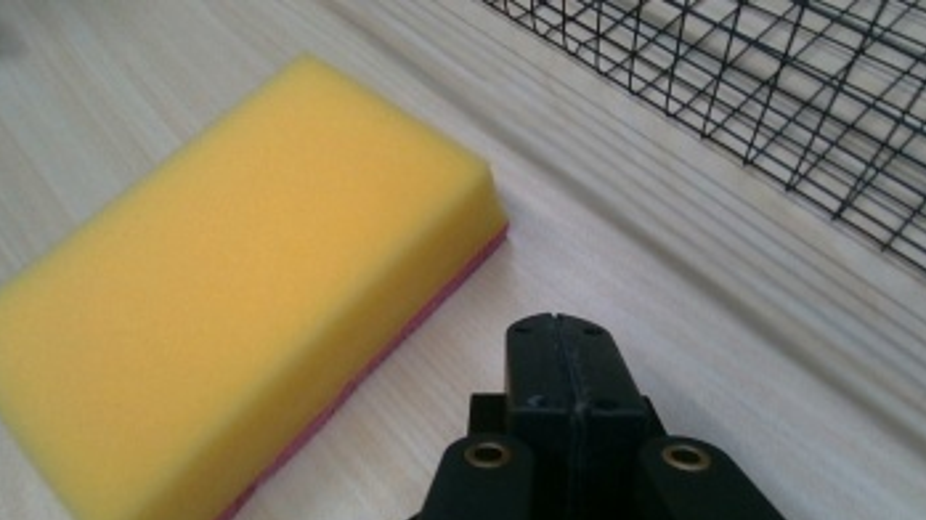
### Would a 0.05 meters slot accommodate the sponge widthwise? (yes/no)
No.

### Need to know how long the sponge is before moving on.
0.107 meters.

### How far away does the sponge sit from the point where this was shot?
0.119 meters.

